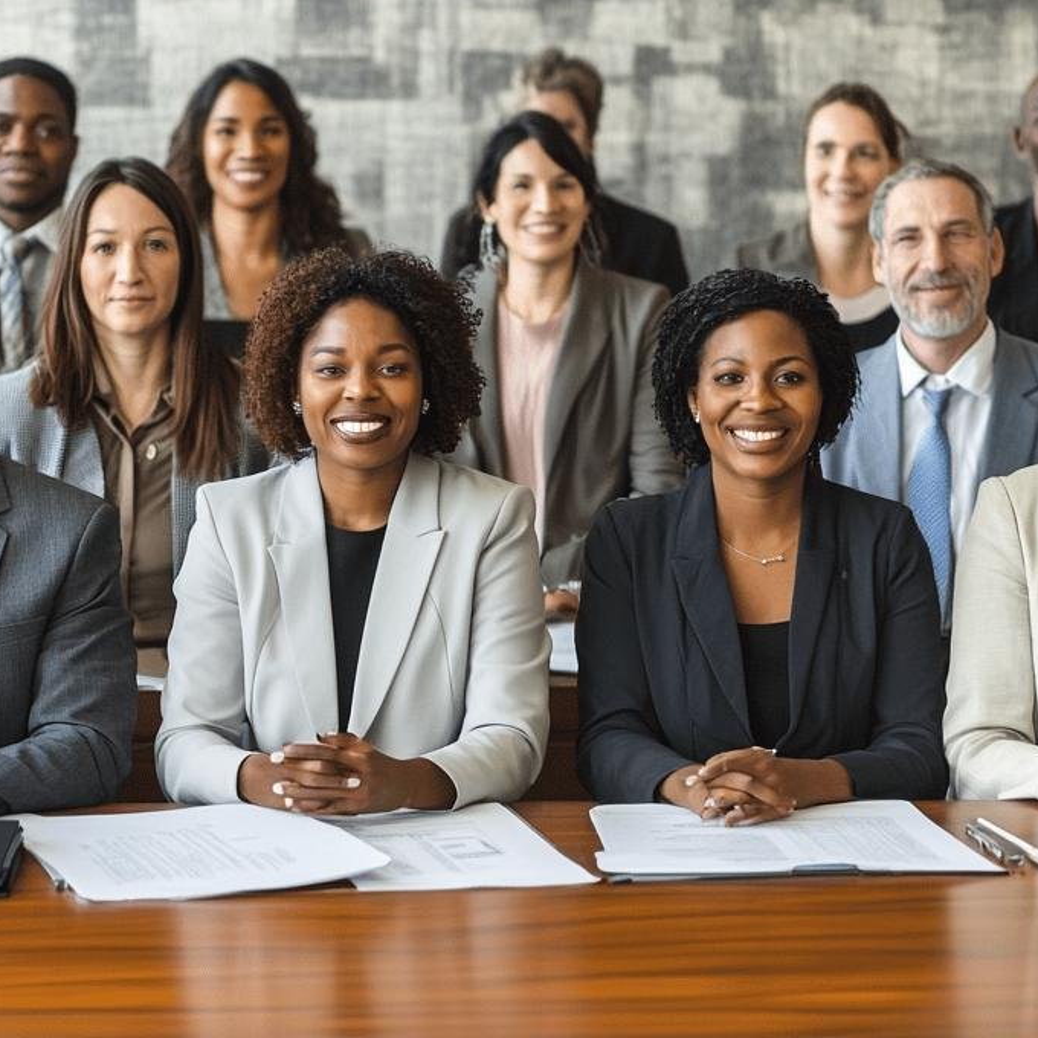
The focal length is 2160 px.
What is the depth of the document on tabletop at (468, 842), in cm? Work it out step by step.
Opposite edges: (353, 882), (596, 875)
Physical size ≈ 29.3 cm
Size in pixels = √((596 − 353)² + (882 − 875)²) = 243 px
Depth = focal length × physical size / size in pixels = 2160 × 29.3 / 243 = 260.4 cm
